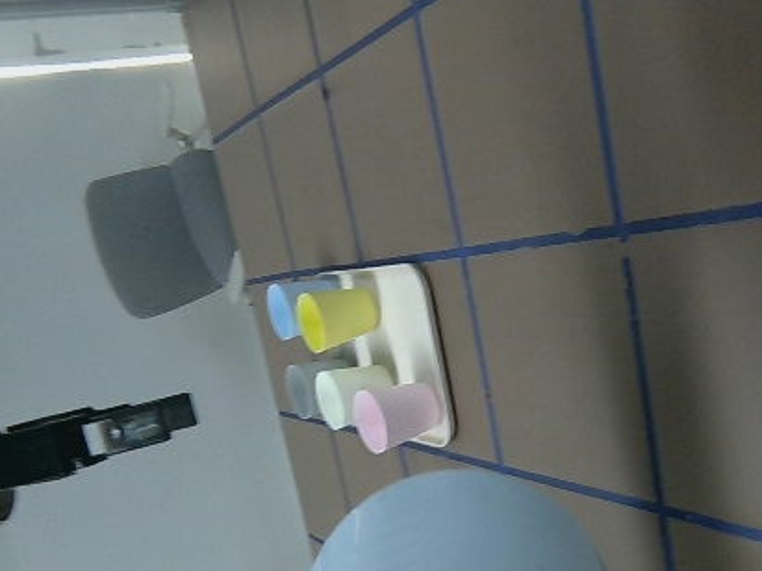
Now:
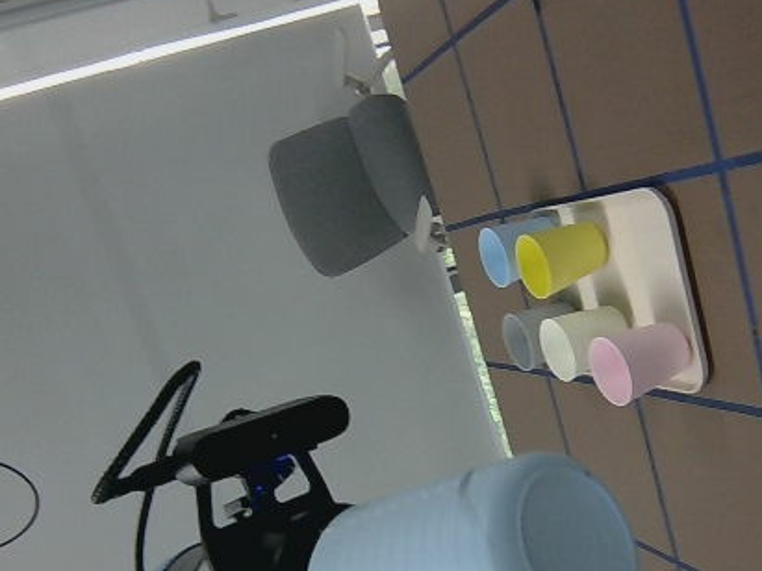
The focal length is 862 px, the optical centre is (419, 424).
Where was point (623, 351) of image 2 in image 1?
[381, 404]
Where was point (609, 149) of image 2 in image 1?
[380, 227]
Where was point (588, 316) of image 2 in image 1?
[362, 372]
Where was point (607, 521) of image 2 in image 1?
moved
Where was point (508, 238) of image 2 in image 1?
[292, 295]
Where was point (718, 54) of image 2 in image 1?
[460, 160]
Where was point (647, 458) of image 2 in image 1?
hidden
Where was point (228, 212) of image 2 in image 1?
[38, 244]
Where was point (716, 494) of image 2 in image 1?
hidden
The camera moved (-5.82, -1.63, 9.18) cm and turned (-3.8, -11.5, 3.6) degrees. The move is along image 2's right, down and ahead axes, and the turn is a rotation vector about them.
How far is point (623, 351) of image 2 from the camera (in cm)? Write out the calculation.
Same point in image 1: (381, 404)
Lens distortion: small
With the camera's turn undone = (381, 404) rotated by (3.8, 11.5, -3.6) degrees = (552, 343)
Disparity in x = 552 - 623 = -71 px
Pixels from centre = 552 - 419 = 133 px
Depth = (focal length * move right - pixels from centre * move ahead) / disparity = (862 * (-5.82) - 133 * 9.18) / (-71) = (-5016.84 - 1220.94) / (-71) = -6237.78 / (-71) = 87.9 cm
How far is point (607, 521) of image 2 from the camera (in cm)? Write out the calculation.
Same point in image 1: it moved, so can't triangulate
Depth ≈ 30.2 cm
